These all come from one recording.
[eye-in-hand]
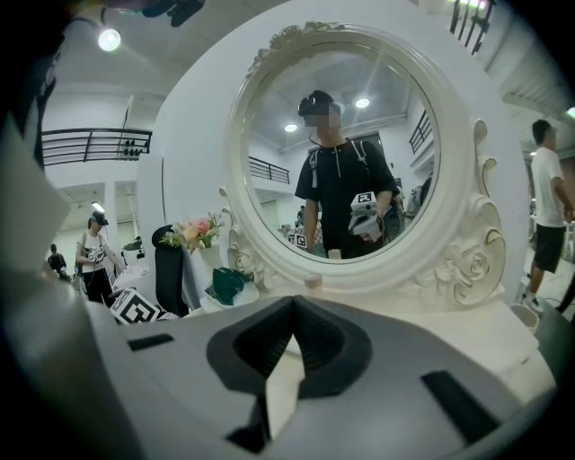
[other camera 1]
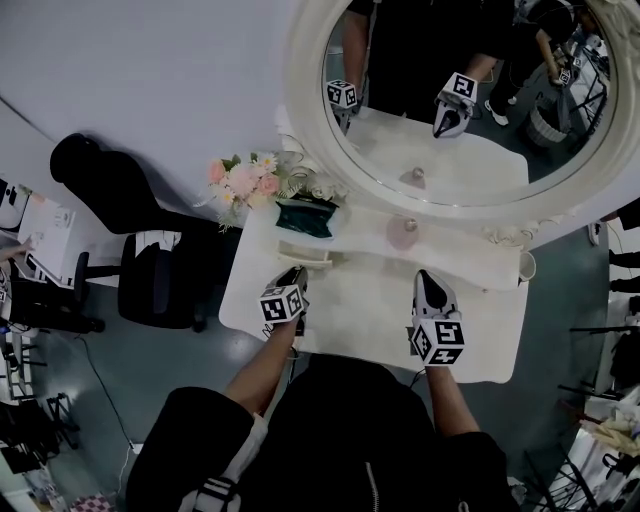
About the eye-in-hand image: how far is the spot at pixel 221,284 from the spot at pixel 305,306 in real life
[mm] 328 mm
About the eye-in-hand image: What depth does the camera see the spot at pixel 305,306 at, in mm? 88 mm
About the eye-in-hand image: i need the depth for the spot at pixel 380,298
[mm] 204 mm
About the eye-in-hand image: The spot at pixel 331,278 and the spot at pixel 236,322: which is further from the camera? The spot at pixel 331,278
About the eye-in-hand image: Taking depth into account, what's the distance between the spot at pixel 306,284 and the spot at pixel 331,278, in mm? 60 mm
